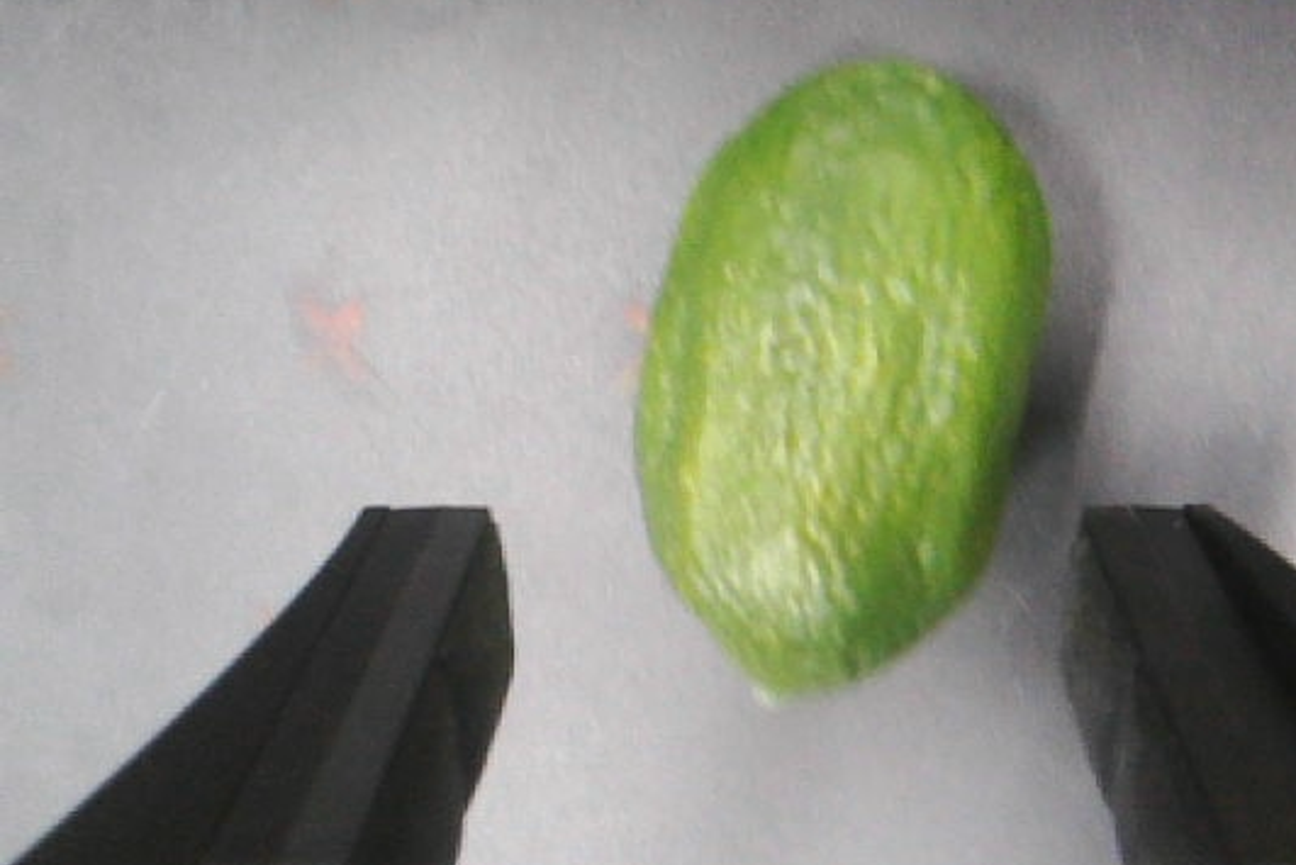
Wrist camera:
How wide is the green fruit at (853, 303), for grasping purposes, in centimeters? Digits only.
4.8
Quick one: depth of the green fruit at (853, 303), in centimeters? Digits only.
13.7
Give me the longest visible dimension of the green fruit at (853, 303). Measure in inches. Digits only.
3.2
